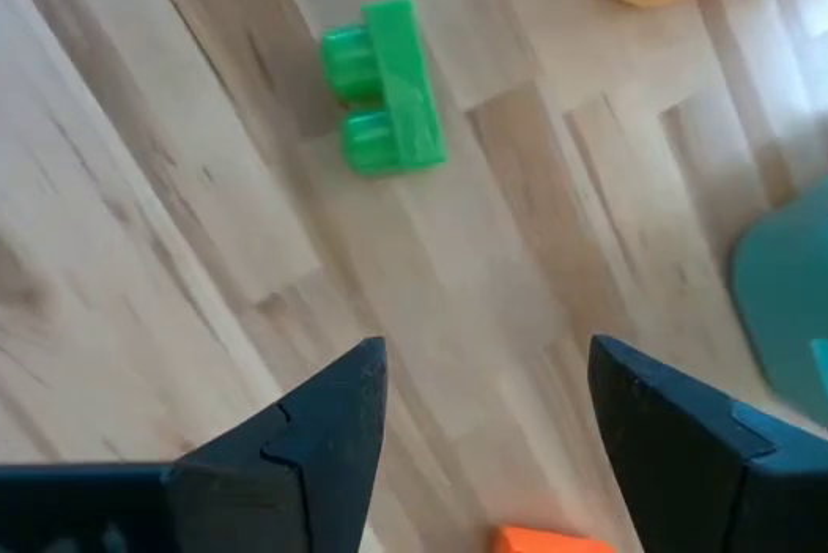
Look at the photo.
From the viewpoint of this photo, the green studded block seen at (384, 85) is 20 cm away.
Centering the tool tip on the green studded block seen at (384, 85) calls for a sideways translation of 3 cm to the left.
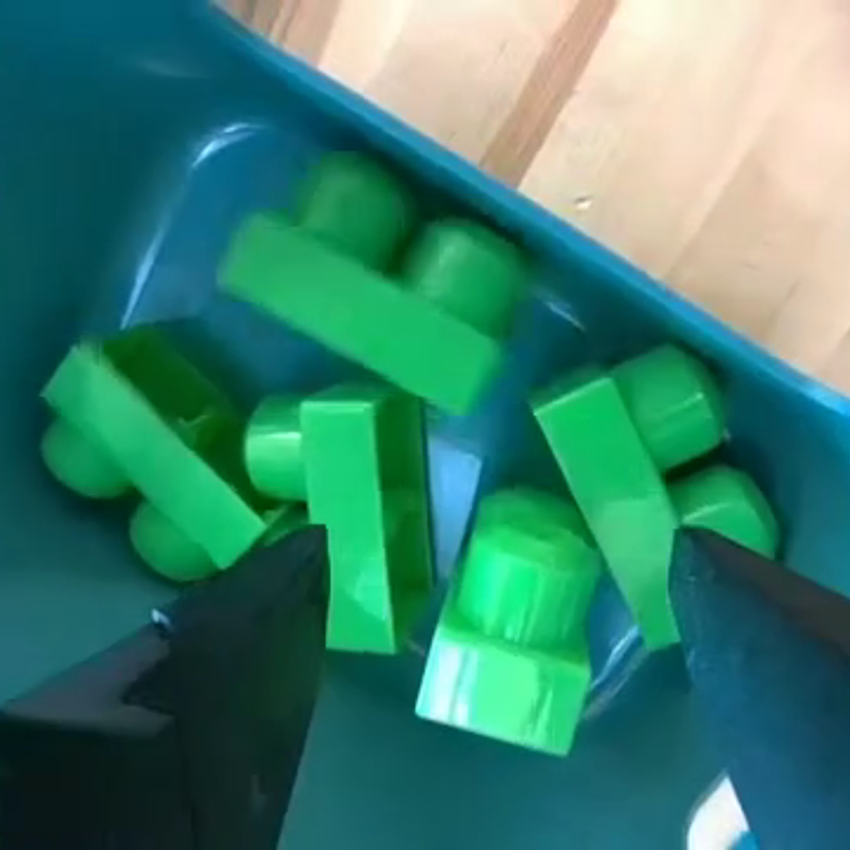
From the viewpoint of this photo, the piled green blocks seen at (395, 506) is 18 cm away.
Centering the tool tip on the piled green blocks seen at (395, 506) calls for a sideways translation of 2 cm to the left.
